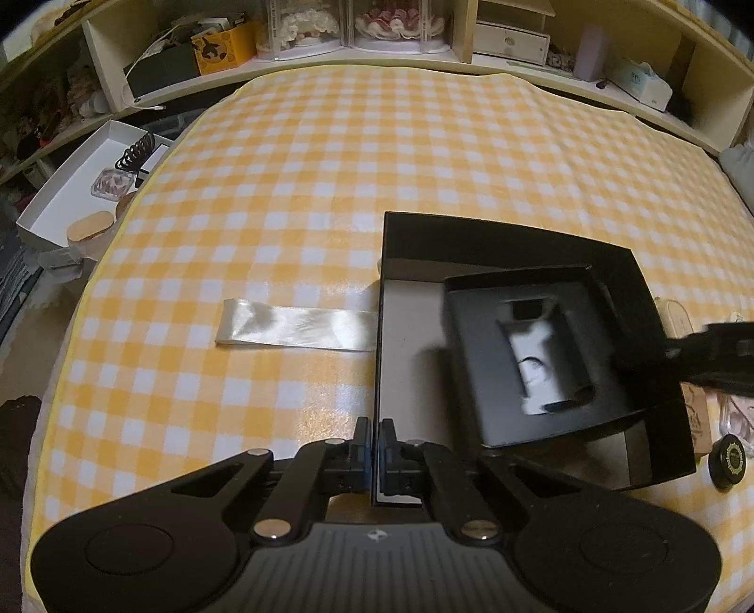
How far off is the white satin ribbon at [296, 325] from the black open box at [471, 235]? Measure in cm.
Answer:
The distance is about 13.9 centimetres.
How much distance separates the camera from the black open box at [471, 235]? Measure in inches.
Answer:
Looks like 9.0 inches.
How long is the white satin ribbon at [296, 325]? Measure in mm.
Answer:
It comes to about 116 millimetres.
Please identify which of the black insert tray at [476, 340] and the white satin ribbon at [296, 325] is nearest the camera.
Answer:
The black insert tray is the nearer one.
